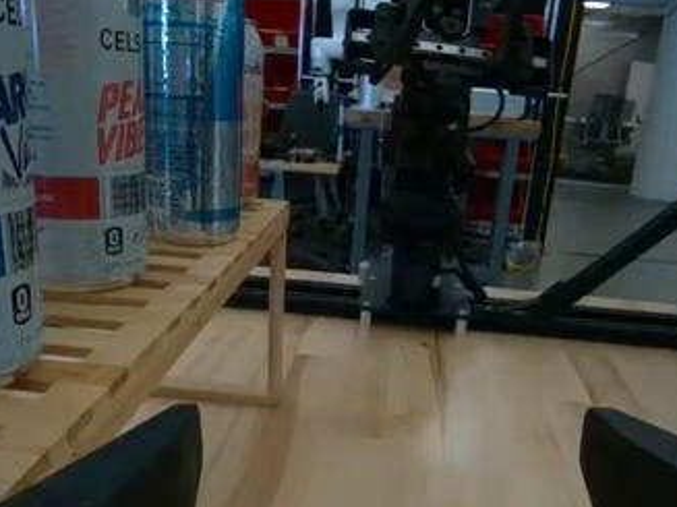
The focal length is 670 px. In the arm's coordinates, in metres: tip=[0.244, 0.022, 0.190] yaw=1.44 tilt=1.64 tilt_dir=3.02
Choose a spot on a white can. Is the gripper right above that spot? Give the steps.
White can: at (87, 104)
Where the gripper would land: below the image
Error right in the image ≈ -0.113 m
Error up in the image ≈ 0.164 m
Image right, in the arm's axes = (cos(yaw), sin(yaw)) = (cos(1.44), sin(1.44)) = (0.130, 0.991)
Image up, in the arm's axes = (-sin(yaw), cos(yaw)) = (-0.991, 0.130)
Move = error right × image right + error up × image up = -0.113 × (0.130, 0.991) + 0.164 × (-0.991, 0.130) = (-0.177, -0.091) m
New position = tip + move = (0.244, 0.022) + (-0.177, -0.091) = (0.067, -0.069) m
Distance to move = √((-0.177)² + (-0.091)²) = 0.199 m
Lined up (within 0.02 m)? 0.199 ≥ 0.02, so no
